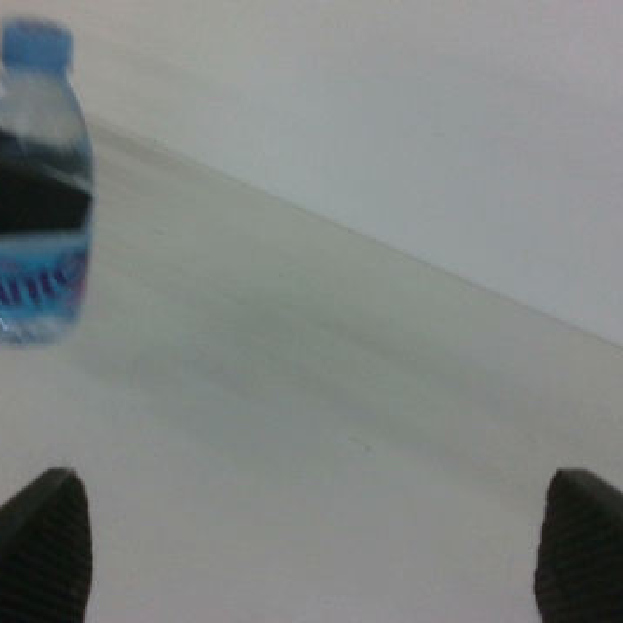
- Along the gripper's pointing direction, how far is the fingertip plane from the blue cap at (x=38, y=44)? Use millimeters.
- Approximately 252 mm
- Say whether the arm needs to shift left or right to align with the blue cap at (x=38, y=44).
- Left
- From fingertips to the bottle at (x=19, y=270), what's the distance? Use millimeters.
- Approximately 281 mm
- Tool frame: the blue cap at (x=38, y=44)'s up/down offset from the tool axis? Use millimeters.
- Up 61 mm
